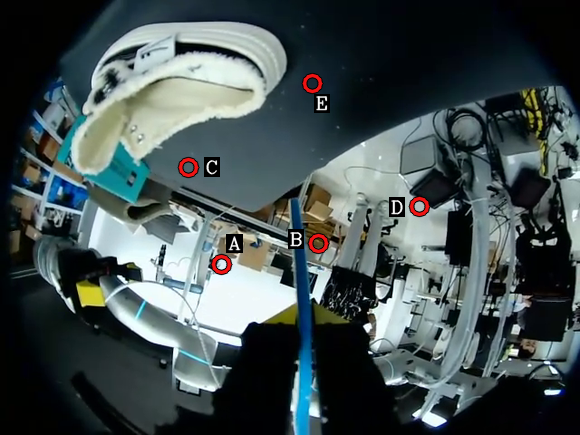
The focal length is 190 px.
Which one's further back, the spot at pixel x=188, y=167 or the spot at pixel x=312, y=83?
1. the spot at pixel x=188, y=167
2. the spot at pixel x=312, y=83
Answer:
1
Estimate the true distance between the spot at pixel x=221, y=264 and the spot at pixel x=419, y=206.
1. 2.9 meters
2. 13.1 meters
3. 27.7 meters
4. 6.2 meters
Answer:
1
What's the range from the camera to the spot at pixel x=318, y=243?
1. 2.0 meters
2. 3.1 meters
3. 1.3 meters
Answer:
2
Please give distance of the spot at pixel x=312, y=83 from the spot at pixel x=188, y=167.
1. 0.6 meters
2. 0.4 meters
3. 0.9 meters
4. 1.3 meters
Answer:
2
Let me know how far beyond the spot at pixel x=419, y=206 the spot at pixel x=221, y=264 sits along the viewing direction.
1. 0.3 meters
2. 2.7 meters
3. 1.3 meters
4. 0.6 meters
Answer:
3
